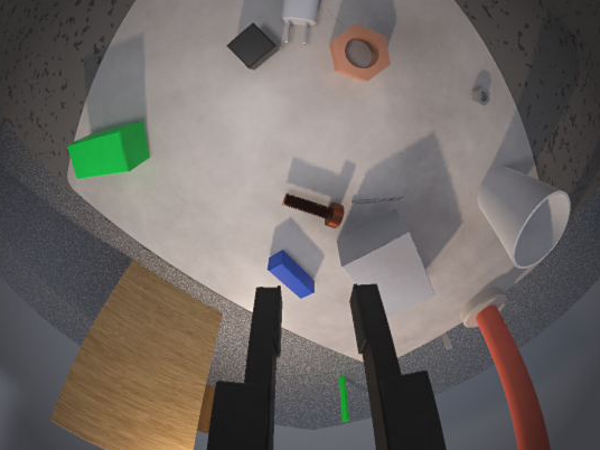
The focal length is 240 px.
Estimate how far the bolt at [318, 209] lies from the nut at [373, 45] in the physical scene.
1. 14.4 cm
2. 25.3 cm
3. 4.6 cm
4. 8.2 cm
1.

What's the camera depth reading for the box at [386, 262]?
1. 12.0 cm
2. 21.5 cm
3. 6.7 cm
2.

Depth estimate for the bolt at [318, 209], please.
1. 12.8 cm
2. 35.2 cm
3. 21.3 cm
3.

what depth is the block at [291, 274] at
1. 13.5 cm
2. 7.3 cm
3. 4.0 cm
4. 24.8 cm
4.

